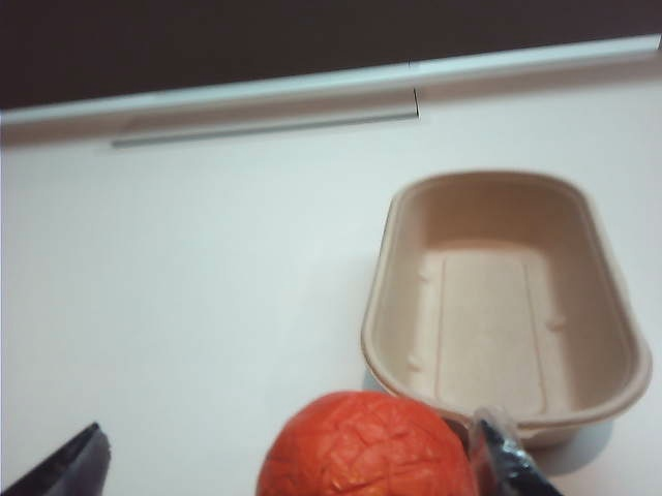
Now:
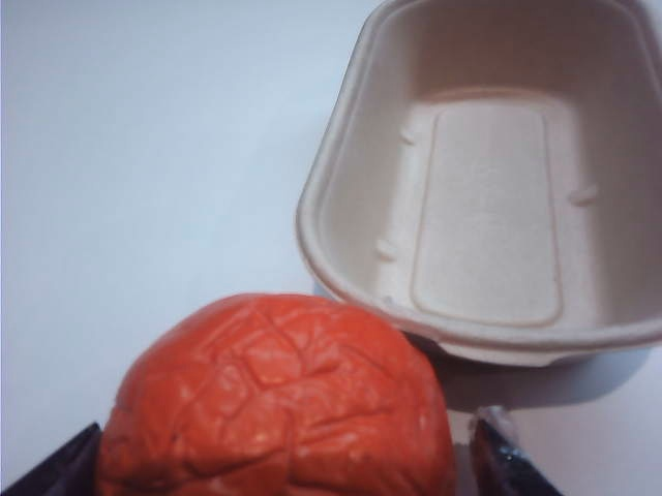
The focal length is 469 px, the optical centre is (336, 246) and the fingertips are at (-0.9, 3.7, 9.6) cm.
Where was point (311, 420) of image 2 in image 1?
[397, 463]
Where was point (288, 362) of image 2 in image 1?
[379, 430]
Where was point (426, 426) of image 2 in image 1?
[459, 471]
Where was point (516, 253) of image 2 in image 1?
[511, 365]
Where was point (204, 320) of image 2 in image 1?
[324, 406]
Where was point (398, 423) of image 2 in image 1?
[444, 467]
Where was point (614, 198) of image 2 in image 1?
[578, 325]
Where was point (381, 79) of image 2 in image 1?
[405, 238]
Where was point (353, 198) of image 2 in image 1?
[393, 325]
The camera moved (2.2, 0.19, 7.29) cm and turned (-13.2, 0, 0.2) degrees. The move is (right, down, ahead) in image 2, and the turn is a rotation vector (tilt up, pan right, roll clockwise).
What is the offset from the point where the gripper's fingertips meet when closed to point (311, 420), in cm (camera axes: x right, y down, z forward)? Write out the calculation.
Same point in image 1: (397, 463)
Lens distortion: small
Corrected for the turn = (397, 463) rotated by (13.2, 0, -0.2) degrees = (393, 342)
Disparity in x = 393 - 311 = 82 px
Pixels from centre = 393 - 336 = 57 px
Depth = (focal length * move right - pixels from centre * move ahead) / disparity = (469 * 2.2 - 57 * 7.29) / 82 = (1031.8 - 415.53) / 82 = 616.27 / 82 = 7.5 cm
Right of the camera = (x - centre x) * depth / focal length = (311 - 336) * 7.5 / 469 = -0.4 cm
Down from the camera = (y - centre y) * depth / focal length = (420 - 246) * 7.5 / 469 = 2.8 cm
Offset = (right, down, depth) - fingertips = (-0.4, 2.8, 7.5) - (-0.9, 3.7, 9.6) = (0.5, -0.9, -2.1) cm
Between the fingers? no
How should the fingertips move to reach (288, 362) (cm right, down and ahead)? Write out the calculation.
Same point in image 1: (379, 430)
Lens distortion: small
Corrected for the turn = (379, 430) rotated by (13.2, 0, -0.2) degrees = (377, 314)
Disparity in x = 377 - 288 = 89 px
Pixels from centre = 377 - 336 = 41 px
Depth = (focal length * move right - pixels from centre * move ahead) / disparity = (469 * 2.2 - 41 * 7.29) / 89 = (1031.8 - 298.89) / 89 = 732.91 / 89 = 8.2 cm
Right of the camera = (x - centre x) * depth / focal length = (288 - 336) * 8.2 / 469 = -0.8 cm
Down from the camera = (y - centre y) * depth / focal length = (362 - 246) * 8.2 / 469 = 2.0 cm
Offset = (right, down, depth) - fingertips = (-0.8, 2.0, 8.2) - (-0.9, 3.7, 9.6) = (0.1, -1.7, -1.4) cm
Between the fingers? no
